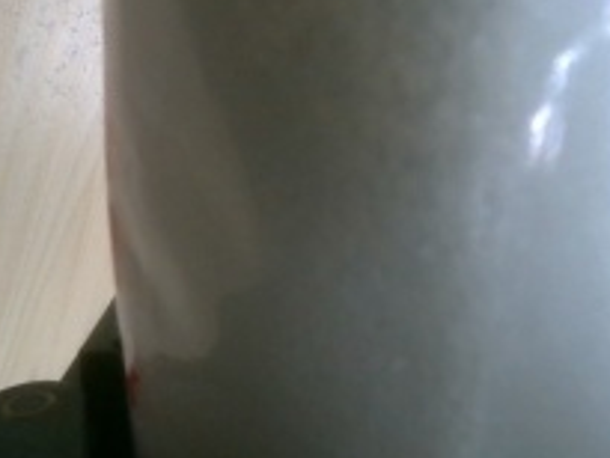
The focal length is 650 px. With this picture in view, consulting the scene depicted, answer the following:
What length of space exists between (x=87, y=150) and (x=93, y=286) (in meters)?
0.075

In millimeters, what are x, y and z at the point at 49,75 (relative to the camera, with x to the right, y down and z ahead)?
(-92, -55, 231)

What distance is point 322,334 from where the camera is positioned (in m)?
0.055

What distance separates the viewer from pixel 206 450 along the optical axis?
0.062 m

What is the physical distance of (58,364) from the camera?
0.995ft

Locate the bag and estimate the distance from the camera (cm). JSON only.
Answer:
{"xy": [412, 275], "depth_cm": 5.4}

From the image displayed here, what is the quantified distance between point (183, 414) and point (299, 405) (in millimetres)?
13

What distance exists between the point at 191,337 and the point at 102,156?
0.766ft

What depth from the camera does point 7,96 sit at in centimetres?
21.6

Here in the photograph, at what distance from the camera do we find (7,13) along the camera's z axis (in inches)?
8.04

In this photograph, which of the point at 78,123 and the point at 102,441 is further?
the point at 78,123

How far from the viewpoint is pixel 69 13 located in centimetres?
23.0

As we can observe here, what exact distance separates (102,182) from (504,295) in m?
0.254

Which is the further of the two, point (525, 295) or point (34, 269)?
point (34, 269)

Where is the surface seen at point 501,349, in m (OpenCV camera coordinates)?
(0.017, 0.010, 0.056)

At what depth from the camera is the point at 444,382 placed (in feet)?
0.183

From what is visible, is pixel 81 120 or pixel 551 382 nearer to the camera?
pixel 551 382

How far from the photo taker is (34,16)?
0.705 ft
